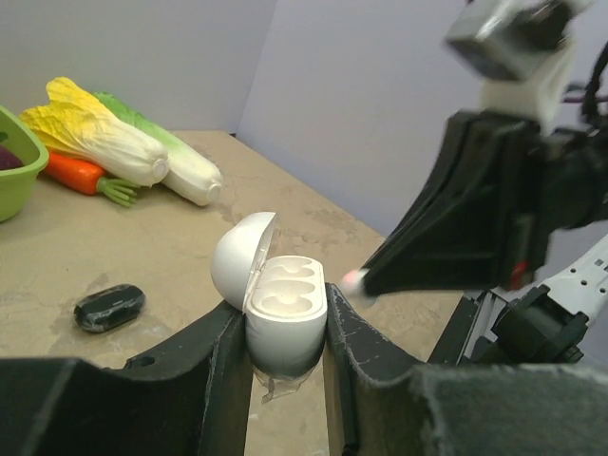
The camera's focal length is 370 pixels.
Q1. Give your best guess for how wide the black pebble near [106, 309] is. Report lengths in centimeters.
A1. 3.8 cm

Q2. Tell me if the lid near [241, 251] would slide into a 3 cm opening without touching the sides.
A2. yes

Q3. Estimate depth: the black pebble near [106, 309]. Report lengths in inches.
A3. 13.6 in

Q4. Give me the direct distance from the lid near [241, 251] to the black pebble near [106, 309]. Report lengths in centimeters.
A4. 29.8 cm

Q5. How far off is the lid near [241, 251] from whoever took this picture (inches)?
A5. 4.4 in

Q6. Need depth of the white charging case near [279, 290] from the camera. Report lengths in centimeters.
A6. 11.6 cm

